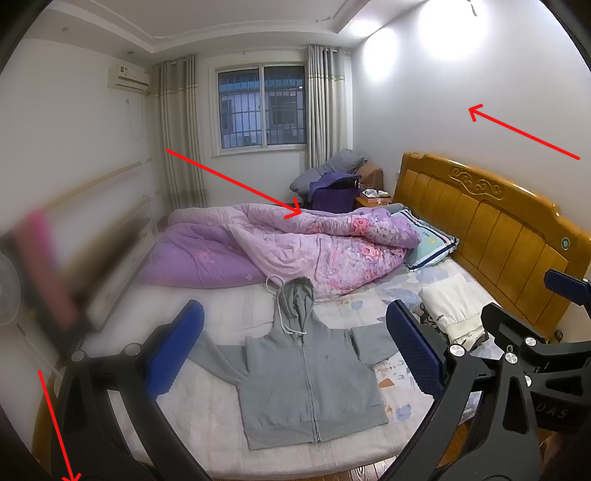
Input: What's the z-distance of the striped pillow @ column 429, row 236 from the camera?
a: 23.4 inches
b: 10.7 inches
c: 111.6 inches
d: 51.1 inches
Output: d
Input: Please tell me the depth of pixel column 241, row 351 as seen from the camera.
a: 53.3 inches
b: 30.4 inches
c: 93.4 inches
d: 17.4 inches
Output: b
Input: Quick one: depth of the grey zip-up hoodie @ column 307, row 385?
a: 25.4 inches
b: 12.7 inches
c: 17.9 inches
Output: a
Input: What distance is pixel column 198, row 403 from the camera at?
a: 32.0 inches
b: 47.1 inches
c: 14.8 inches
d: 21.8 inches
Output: d
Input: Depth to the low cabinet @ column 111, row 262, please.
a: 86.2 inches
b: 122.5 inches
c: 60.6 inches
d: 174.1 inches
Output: c
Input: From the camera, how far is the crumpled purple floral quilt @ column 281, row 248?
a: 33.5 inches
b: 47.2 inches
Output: b
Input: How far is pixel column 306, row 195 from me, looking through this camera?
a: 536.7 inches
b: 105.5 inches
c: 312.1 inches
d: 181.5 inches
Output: b
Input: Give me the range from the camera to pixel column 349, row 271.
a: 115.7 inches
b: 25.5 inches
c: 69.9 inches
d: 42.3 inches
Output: d
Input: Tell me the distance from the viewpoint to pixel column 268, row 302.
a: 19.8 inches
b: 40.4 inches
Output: b
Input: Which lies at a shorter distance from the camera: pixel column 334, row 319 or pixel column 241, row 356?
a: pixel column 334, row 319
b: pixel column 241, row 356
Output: b
